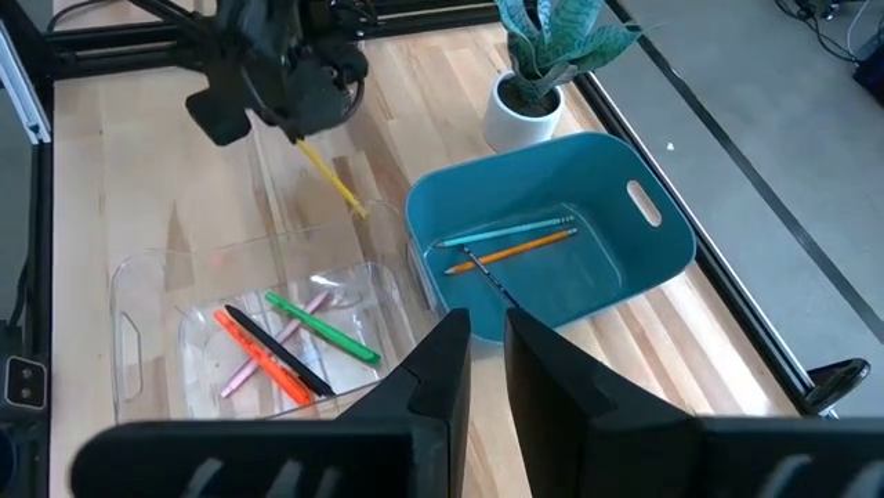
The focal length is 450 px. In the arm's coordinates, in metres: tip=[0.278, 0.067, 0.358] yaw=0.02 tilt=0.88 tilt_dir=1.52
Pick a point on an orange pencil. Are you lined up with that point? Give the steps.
Orange pencil: pixel (283, 378)
Going straight down, the gripper lands at: (429, 461)
Gap right in the image ≈ -0.149 m
Gap up in the image ≈ 0.074 m
Image right, in the arm's axes = (cos(yaw), sin(yaw)) = (cos(0.02), sin(0.02)) = (1.000, 0.020)
Image up, in the arm's axes = (-sin(yaw), cos(yaw)) = (-0.020, 1.000)
Move = gap right × image right + gap up × image up = -0.149 × (1.000, 0.020) + 0.074 × (-0.020, 1.000) = (-0.150, 0.071) m
New position = tip + move = (0.278, 0.067) + (-0.150, 0.071) = (0.128, 0.138) m
Distance to move = √((-0.150)² + 0.071²) = 0.166 m
Lined up (within 0.02 m)? 0.166 ≥ 0.02, so no
